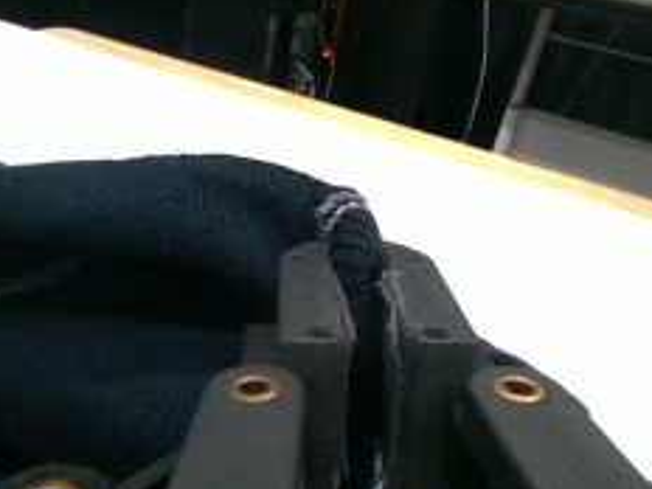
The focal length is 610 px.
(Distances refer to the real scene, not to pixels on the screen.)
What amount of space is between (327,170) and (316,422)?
0.374 metres

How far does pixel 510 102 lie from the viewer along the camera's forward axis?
1.682 m

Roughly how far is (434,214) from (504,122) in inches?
54.93

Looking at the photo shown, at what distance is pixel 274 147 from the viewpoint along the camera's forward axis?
46.6 centimetres

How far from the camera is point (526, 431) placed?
2.51 inches

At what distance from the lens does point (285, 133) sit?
0.495 m

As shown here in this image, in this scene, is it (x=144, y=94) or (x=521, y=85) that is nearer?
(x=144, y=94)

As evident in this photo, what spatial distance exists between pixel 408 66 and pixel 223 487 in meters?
1.841

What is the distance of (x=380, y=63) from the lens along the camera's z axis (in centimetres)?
193.1

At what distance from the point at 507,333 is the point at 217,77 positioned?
0.459 m

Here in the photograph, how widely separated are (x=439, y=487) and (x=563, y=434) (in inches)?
1.00

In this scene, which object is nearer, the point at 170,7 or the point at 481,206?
the point at 481,206

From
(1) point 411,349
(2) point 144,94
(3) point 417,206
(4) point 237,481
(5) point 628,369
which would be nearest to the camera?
(4) point 237,481

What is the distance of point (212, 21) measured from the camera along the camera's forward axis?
1.602 m

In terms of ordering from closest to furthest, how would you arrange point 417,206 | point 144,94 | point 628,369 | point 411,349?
1. point 411,349
2. point 628,369
3. point 417,206
4. point 144,94

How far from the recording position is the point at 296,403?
0.227 ft

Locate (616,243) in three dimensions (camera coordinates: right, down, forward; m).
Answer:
(0.192, -0.001, 0.410)

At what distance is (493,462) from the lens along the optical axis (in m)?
0.064

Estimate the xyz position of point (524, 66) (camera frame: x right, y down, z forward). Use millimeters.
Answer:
(512, -461, 1629)

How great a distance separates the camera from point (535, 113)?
168.0 cm

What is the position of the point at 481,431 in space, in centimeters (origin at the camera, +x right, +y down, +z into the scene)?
(1.7, 2.1, 6.7)

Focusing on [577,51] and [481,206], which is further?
[577,51]

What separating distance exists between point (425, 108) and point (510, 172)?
4.301 ft
